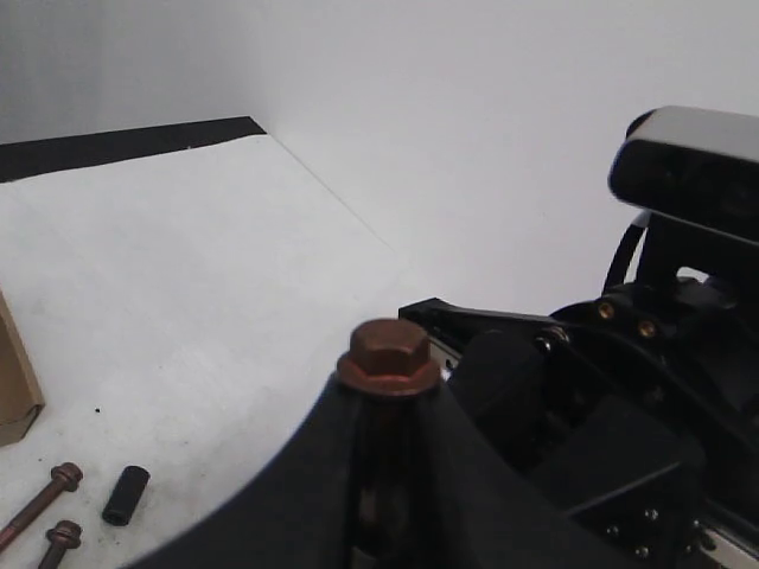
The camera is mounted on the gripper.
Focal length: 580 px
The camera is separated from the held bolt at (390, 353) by 4 in.
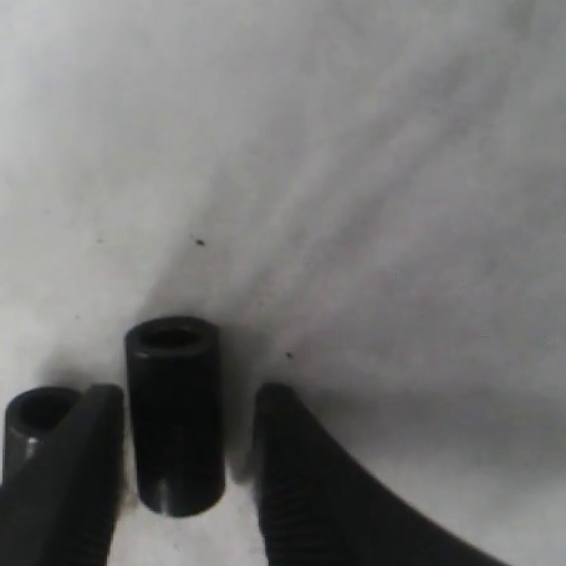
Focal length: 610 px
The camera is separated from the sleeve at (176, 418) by 4 in.
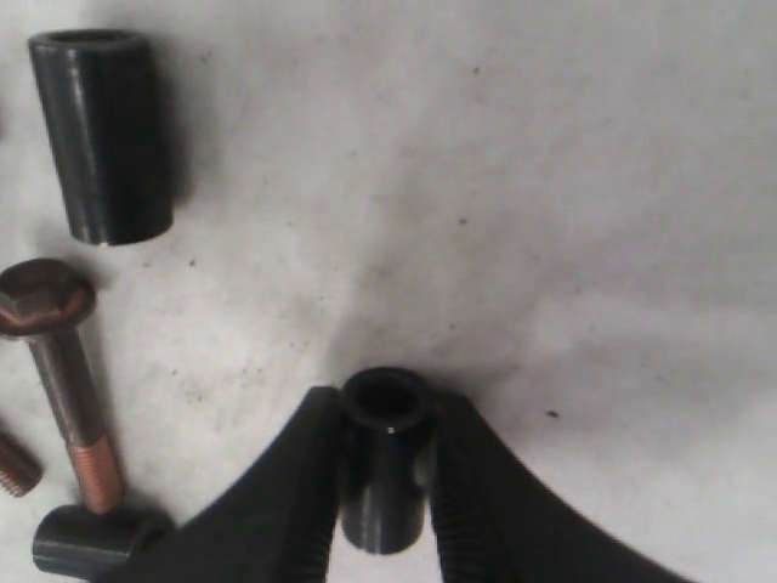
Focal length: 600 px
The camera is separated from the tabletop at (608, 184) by 4 in.
